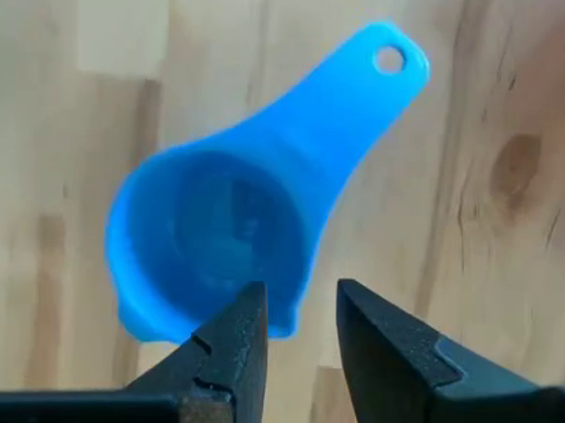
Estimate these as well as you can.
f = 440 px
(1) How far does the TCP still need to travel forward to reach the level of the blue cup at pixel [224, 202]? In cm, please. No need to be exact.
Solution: Approx. 7 cm
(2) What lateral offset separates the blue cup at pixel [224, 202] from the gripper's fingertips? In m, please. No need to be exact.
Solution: Left: 0.03 m
